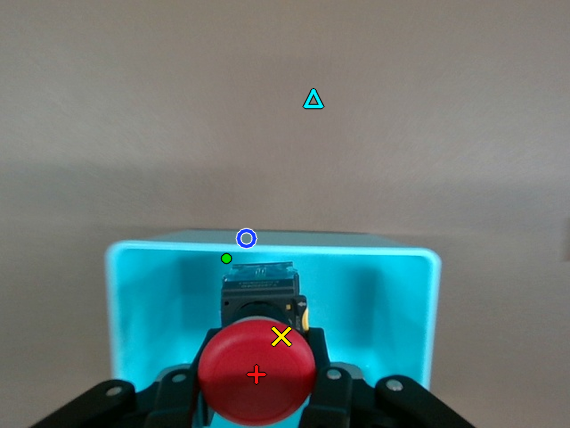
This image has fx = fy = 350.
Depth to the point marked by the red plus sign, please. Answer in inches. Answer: About 4.2 in
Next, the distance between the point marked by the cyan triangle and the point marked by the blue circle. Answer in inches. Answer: About 3.7 in
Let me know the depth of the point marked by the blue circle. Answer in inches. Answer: About 7.2 in
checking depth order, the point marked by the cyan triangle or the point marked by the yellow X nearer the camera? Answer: The point marked by the yellow X
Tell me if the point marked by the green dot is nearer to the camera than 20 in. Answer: Yep
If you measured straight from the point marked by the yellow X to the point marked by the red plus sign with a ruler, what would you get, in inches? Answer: About 0.5 in
